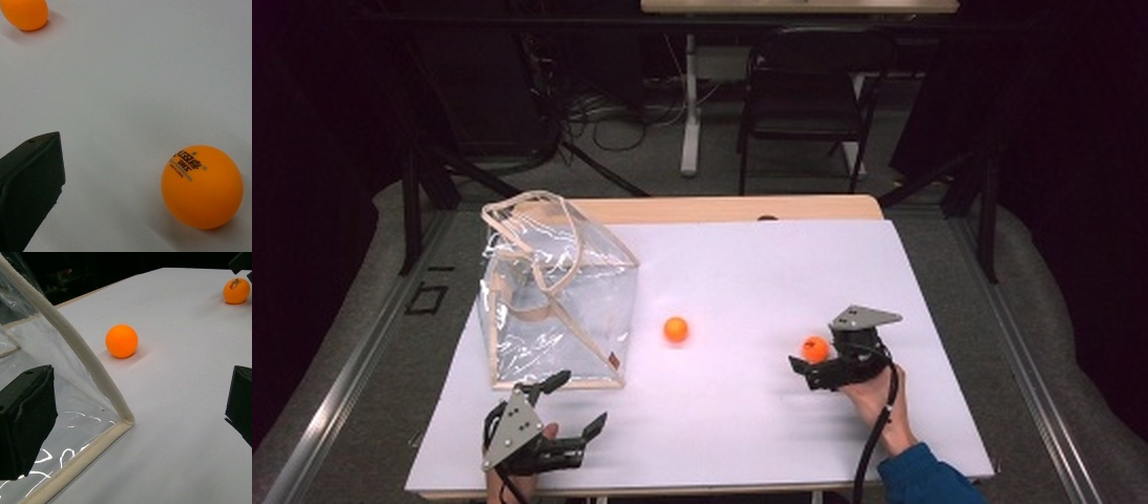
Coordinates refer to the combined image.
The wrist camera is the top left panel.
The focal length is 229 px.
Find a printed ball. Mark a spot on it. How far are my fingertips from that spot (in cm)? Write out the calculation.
Where the fingertips would meet: at (172, 139), depth ≈ 11.2 cm
Printed ball: at (202, 186), depth ≈ 9.6 cm
Ahead = object depth − fingertip depth = 9.6 − 11.2 = -1.6 cm
Right of the fingertips ≈ 1.1 cm
Down from the fingertips ≈ 1.9 cm
Total distance = √(ahead² + right² + down²) = √((-1.6)² + 1.1² + 1.9²) = 2.7 cm
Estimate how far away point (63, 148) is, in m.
0.150
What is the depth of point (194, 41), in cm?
20.7
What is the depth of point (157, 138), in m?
0.152
